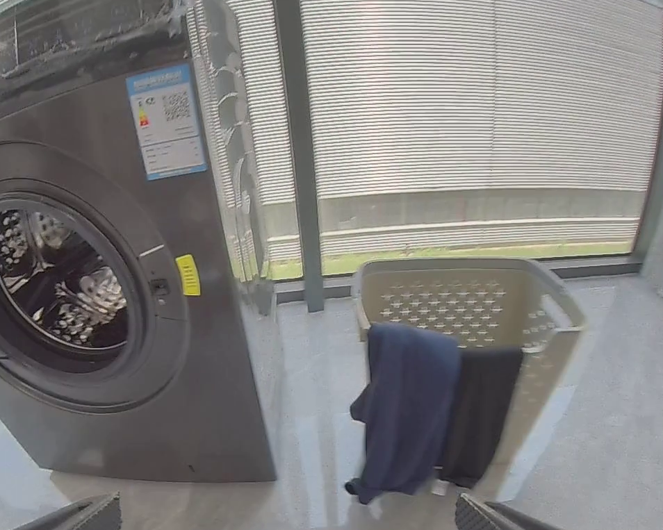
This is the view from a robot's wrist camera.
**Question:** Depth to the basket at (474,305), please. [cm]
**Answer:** about 75.3 centimeters

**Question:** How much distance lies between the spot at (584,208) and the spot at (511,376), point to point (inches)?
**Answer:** about 47.4 inches

